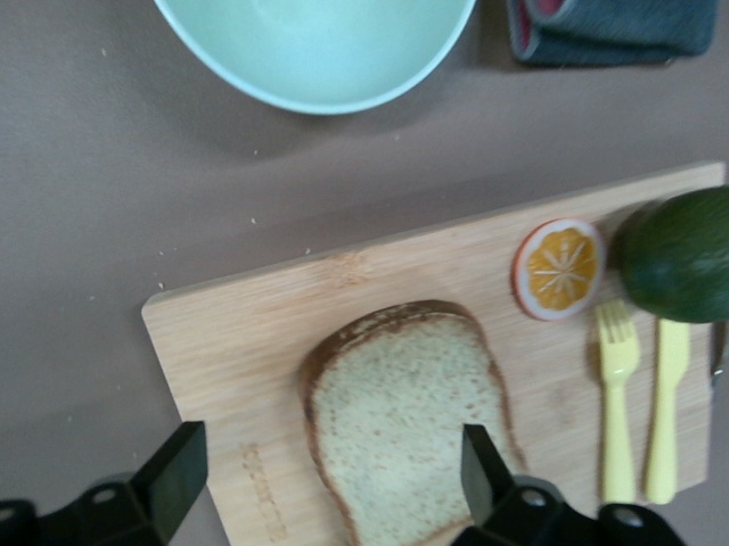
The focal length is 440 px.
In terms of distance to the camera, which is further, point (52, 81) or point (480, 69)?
point (480, 69)

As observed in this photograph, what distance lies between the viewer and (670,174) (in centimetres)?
25.6

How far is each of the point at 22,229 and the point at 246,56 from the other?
12.6 centimetres

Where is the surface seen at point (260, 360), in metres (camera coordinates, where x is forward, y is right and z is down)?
(0.222, -0.054, 0.043)

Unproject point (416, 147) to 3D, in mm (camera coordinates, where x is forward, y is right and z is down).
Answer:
(227, 25, -66)

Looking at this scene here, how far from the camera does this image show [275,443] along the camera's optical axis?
23.6 cm

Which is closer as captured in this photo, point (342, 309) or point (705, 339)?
point (342, 309)

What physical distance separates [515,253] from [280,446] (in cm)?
16.5

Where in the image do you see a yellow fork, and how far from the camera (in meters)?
(615,398), 0.277 meters

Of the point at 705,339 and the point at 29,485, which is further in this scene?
the point at 705,339

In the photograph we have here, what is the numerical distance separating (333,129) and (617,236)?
17.0 cm

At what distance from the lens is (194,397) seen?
8.59 inches

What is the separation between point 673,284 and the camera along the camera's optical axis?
212 millimetres

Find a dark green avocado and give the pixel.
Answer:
(679, 253)

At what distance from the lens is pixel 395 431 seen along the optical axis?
23.5cm

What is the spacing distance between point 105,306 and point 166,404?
6.0 centimetres

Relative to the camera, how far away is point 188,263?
0.215 meters

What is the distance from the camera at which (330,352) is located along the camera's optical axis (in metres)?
0.217

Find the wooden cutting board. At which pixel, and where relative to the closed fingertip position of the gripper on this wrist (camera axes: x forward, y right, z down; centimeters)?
[285,306], offset (5.4, -3.0, -4.4)

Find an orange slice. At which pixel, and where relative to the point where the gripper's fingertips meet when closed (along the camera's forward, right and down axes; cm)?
(557, 267), offset (7.9, 11.6, -6.4)

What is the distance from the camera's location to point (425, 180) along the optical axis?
0.762 ft
